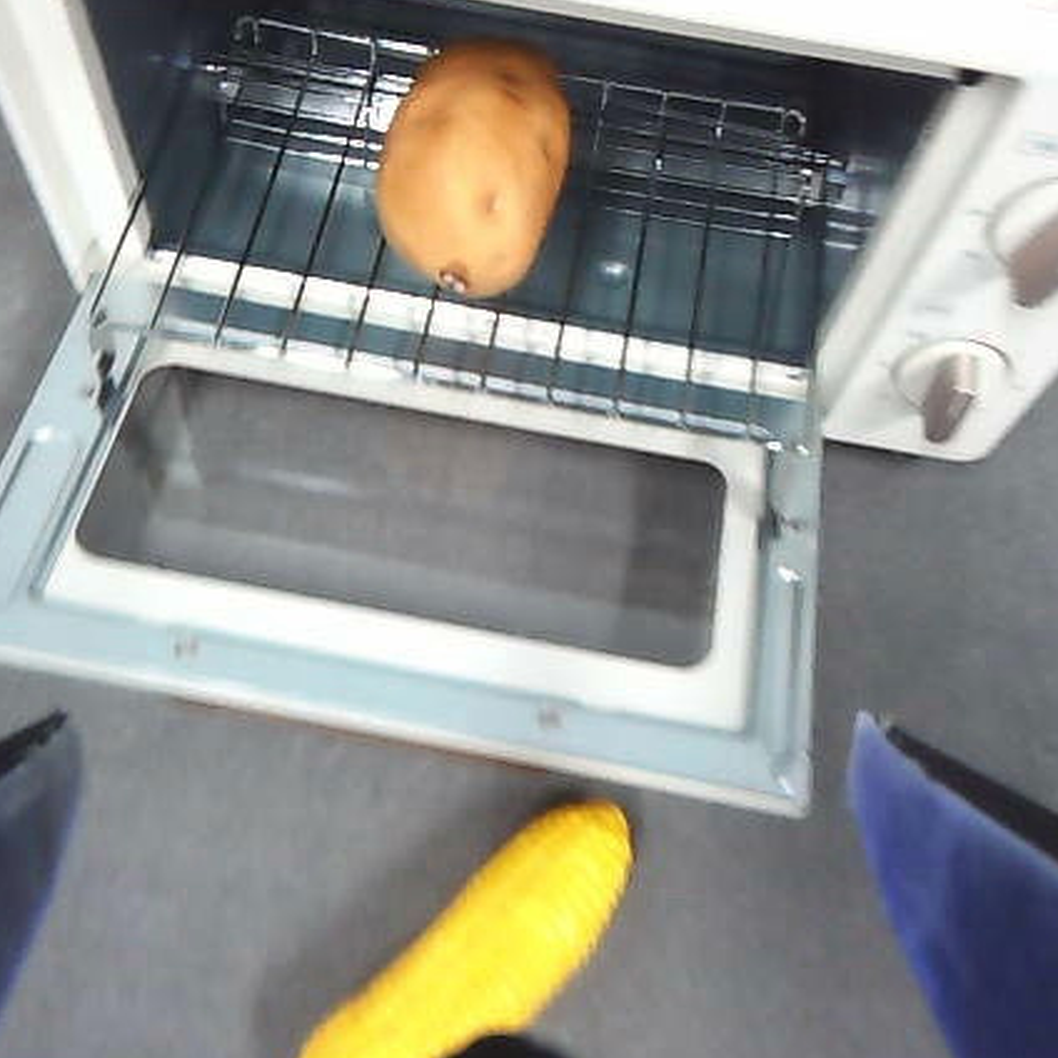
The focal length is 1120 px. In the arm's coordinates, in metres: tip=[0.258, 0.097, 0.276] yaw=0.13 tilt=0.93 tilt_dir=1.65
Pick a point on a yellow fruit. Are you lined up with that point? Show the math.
Yellow fruit: at (480, 964)
Going straight down, the gripper lands at: (419, 1021)
Offset right in the image ≈ 0.017 m
Offset up in the image ≈ 0.015 m
Image right, in the arm's axes = (cos(yaw), sin(yaw)) = (cos(0.13), sin(0.13)) = (0.992, 0.130)
Image up, in the arm's axes = (-sin(yaw), cos(yaw)) = (-0.130, 0.992)
Move = offset right × image right + offset up × image up = 0.017 × (0.992, 0.130) + 0.015 × (-0.130, 0.992) = (0.015, 0.017) m
Goal = tip + move = (0.258, 0.097) + (0.015, 0.017) = (0.273, 0.114) m
Distance to move = √(0.015² + 0.017²) = 0.023 m
Lined up (within 0.02 m)? 0.023 ≥ 0.02, so no
